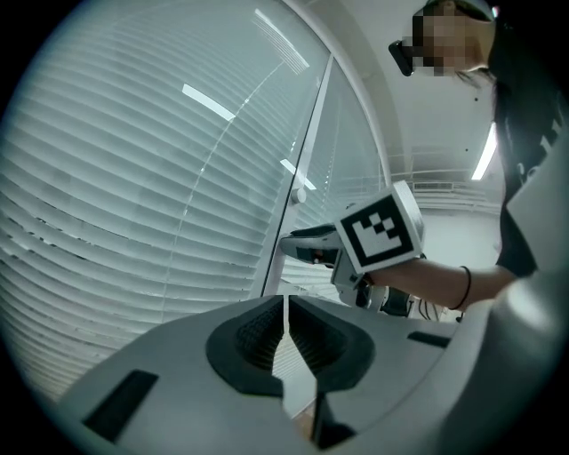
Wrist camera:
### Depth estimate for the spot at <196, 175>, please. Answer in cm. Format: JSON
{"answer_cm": 17.4}

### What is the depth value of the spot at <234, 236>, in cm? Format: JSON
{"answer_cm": 22.2}

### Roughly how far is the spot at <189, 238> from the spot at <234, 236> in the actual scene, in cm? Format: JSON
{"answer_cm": 7.2}

